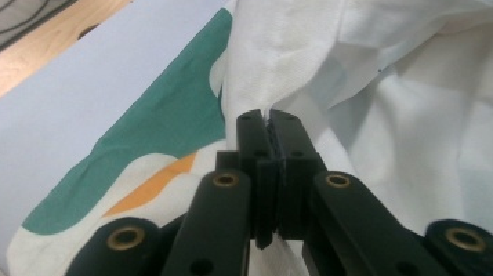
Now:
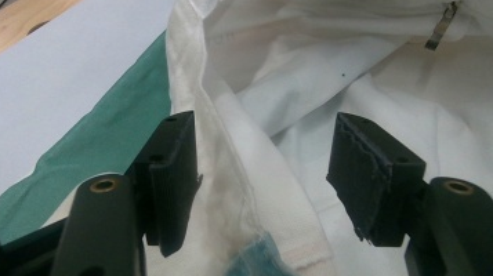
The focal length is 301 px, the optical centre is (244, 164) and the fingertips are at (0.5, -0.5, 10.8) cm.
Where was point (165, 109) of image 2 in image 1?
[205, 96]
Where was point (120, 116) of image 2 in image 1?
[165, 102]
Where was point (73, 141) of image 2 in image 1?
[124, 124]
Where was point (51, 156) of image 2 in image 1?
[106, 138]
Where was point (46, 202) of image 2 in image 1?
[102, 179]
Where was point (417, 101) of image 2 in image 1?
[441, 92]
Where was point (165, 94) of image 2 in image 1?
[205, 82]
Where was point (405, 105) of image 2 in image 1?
[429, 97]
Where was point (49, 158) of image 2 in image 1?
[104, 140]
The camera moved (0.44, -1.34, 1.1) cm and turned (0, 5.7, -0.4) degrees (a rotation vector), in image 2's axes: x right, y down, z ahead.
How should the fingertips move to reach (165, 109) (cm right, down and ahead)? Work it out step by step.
Match in image 1: (205, 96)
Lens distortion: small
Corrected for the turn = (205, 96) rotated by (0, -5.7, 0.4) degrees = (175, 94)
Parallax in y = 94 - 109 = -15 px
Pixels from centre = 94 - 164 = -70 px
Depth = (focal length · move down - pixels from centre · move ahead) / parallax = (301 · (-1.34) - (-70) · 1.1) / (-15) = (-403.34 - (-77)) / (-15) = -326.34 / (-15) = 21.8 cm
Right of the camera = (x - centre x) · depth / focal length = (165 - 244) · 21.8 / 301 = -5.7 cm
Down from the camera = (y - centre y) · depth / focal length = (109 - 164) · 21.8 / 301 = -4.0 cm
From the fingertips = (right, down, depth) - fingertips = (-5.7, -4.0, 21.8) - (0.5, -0.5, 10.8) = (-6.2, -3.5, 11.0) cm
Between the fingers? no
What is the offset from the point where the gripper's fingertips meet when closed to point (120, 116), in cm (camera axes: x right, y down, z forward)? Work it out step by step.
Match in image 1: (165, 102)
Lens distortion: small
Corrected for the turn = (165, 102) rotated by (0, -5.7, 0.4) degrees = (132, 99)
Parallax in y = 99 - 116 = -17 px
Pixels from centre = 99 - 164 = -65 px
Depth = (focal length · move down - pixels from centre · move ahead) / parallax = (301 · (-1.34) - (-65) · 1.1) / (-17) = (-403.34 - (-71.5)) / (-17) = -331.84 / (-17) = 19.5 cm
Right of the camera = (x - centre x) · depth / focal length = (120 - 244) · 19.5 / 301 = -8.0 cm
Down from the camera = (y - centre y) · depth / focal length = (116 - 164) · 19.5 / 301 = -3.1 cm
From the fingertips = (right, down, depth) - fingertips = (-8.0, -3.1, 19.5) - (0.5, -0.5, 10.8) = (-8.5, -2.6, 8.7) cm
Between the fingers? no
